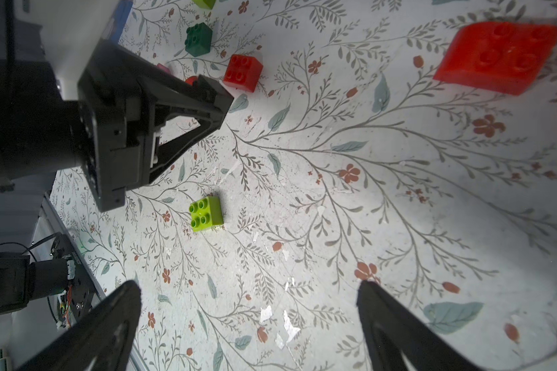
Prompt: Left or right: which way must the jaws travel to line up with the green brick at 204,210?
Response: left

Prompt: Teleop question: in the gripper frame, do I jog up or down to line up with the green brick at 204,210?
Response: down

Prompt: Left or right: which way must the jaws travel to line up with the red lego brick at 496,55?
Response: right

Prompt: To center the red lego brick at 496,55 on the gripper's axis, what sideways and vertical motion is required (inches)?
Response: 6 to the right, then 3 up

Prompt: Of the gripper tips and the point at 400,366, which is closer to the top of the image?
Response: the gripper tips

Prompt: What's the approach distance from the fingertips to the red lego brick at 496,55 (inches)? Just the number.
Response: 4

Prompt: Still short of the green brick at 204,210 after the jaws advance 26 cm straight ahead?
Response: no

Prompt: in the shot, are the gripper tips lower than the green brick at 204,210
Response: yes

